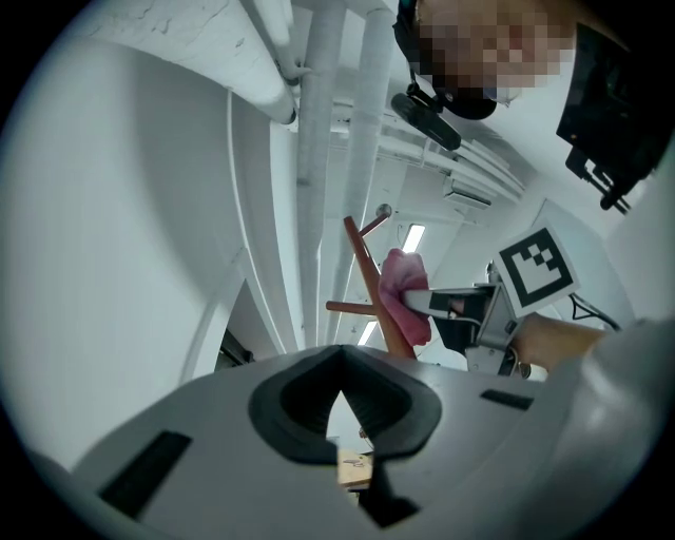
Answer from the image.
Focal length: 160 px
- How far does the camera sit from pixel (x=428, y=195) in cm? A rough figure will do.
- 204 centimeters
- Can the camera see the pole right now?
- yes
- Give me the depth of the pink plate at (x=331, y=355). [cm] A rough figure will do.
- not visible
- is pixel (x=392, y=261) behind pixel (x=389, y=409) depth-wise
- yes
